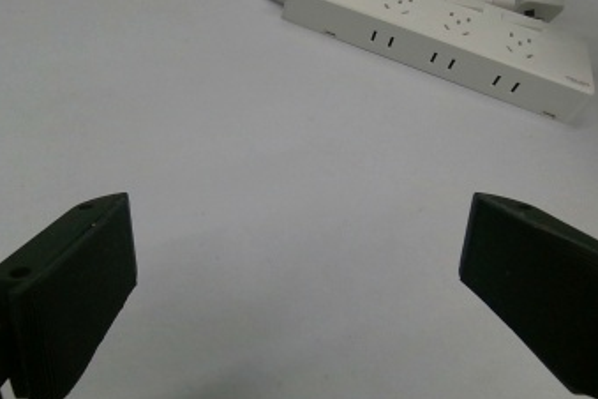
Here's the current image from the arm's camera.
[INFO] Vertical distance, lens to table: 140 millimeters.
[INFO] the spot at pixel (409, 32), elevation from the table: 21 millimeters.
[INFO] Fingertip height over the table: 47 millimeters.
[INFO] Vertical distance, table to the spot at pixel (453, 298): 0 millimeters.
